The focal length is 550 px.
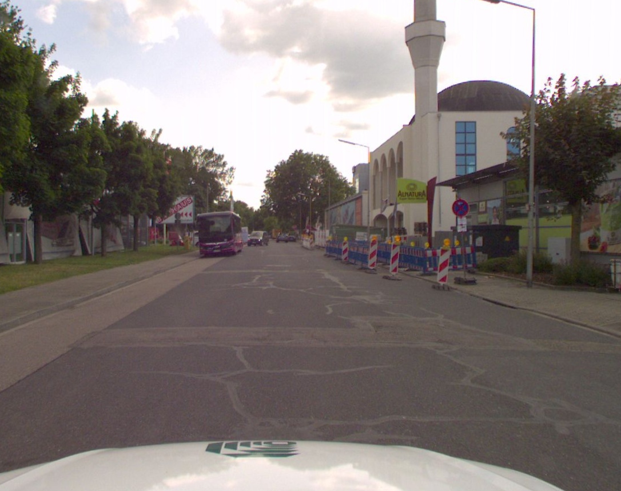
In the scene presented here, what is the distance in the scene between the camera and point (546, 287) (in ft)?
57.3

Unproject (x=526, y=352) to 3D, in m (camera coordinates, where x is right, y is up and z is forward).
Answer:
(2.77, -1.38, 7.77)

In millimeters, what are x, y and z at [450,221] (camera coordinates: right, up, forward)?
(11517, 2083, 49015)

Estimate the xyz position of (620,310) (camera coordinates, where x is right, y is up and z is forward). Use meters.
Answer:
(6.35, -1.32, 12.53)

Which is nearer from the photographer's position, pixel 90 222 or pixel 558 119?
pixel 558 119

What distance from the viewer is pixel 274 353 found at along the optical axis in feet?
23.6

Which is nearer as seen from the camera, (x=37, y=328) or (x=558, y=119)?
(x=37, y=328)

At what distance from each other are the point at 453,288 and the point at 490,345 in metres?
10.4

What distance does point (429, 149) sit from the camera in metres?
48.8

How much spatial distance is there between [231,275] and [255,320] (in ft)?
34.3

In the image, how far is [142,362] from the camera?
6.62m

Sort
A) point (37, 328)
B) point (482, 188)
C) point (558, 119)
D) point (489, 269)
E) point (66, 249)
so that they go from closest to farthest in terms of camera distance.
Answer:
point (37, 328) → point (558, 119) → point (489, 269) → point (66, 249) → point (482, 188)

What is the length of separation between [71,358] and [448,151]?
45.5 m

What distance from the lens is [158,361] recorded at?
661cm

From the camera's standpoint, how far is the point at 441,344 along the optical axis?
815 centimetres

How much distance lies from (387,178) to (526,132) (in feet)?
173

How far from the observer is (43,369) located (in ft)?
20.4

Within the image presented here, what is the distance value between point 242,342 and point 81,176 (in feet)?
57.0

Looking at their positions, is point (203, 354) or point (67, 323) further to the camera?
point (67, 323)

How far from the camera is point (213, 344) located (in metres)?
7.64

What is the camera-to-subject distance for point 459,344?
318 inches

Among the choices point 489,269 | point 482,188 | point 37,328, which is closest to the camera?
point 37,328

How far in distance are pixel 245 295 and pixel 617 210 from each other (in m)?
15.8
